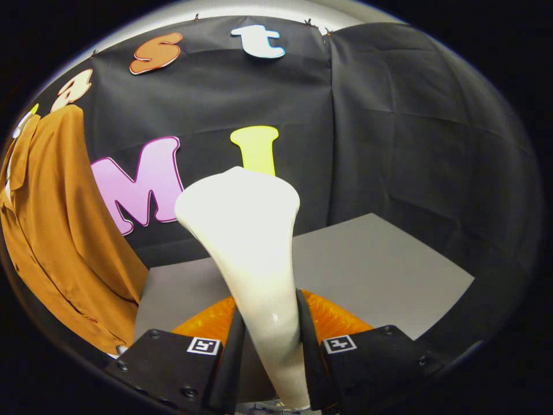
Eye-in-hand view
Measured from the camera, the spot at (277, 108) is 626 mm away.
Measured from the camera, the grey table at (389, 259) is 286 mm away.
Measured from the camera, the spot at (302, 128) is 703 mm away.
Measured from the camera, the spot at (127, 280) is 204 mm away.
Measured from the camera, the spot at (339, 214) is 939 mm away.
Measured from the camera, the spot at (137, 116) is 411 mm away.
